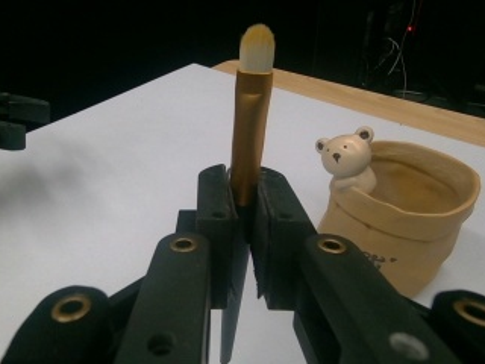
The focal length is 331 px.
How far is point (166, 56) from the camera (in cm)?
117.1
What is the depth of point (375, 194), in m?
0.247
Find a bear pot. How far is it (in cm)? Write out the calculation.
Pixel: (411, 220)
Opposite edges: (332, 175), (456, 240)
Size in the image = √((456 - 332)² + (240 - 175)²) = 140 px
True size ≈ 7.7 cm
Distance from the camera = focal length · true size / size in the image = 331 · 7.7 / 140 = 18.2 cm
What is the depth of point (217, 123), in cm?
44.1
